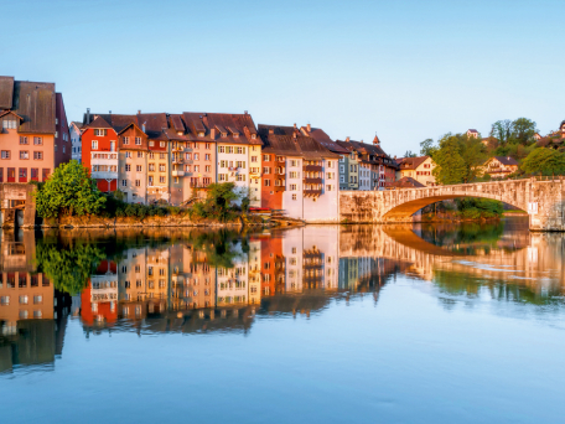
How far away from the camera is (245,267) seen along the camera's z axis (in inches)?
1018

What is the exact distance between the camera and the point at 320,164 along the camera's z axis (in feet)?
265

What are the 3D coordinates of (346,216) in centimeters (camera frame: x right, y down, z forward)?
(792, 54, 8039)

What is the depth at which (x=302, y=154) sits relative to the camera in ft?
261

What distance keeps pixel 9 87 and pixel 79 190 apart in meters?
12.8

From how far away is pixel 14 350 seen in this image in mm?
10740

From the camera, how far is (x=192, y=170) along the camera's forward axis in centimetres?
7225

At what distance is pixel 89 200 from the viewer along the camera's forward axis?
56.3m

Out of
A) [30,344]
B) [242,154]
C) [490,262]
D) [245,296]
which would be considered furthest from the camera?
[242,154]

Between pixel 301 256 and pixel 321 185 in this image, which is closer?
pixel 301 256

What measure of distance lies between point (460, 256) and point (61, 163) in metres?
41.7

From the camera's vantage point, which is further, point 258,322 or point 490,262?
point 490,262

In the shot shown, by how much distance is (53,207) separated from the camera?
55.1 m

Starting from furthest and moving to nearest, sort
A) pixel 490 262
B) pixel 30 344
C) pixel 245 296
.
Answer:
pixel 490 262
pixel 245 296
pixel 30 344

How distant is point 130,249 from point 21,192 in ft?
89.1

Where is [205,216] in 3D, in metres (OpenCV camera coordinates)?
(-8.28, 0.46, 66.18)

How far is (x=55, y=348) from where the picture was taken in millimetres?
10960

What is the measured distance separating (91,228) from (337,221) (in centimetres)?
3388

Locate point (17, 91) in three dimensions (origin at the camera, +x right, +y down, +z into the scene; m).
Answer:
(-25.85, -11.85, 58.68)

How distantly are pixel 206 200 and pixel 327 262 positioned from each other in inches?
1553

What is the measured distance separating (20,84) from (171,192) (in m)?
20.0

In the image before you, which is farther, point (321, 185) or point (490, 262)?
point (321, 185)

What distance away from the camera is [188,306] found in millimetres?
16025
